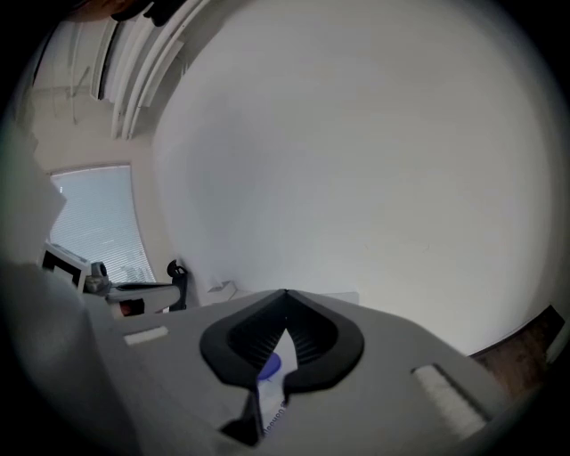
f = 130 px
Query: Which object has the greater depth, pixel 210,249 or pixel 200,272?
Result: Pixel 200,272
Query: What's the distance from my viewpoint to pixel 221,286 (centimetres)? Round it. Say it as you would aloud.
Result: Sixty-six centimetres
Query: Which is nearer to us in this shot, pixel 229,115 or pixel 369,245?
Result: Pixel 369,245
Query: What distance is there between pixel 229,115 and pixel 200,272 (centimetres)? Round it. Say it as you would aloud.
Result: One hundred four centimetres
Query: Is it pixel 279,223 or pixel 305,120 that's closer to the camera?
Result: Pixel 305,120
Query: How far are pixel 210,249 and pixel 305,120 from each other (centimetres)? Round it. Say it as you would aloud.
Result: Eighty-one centimetres
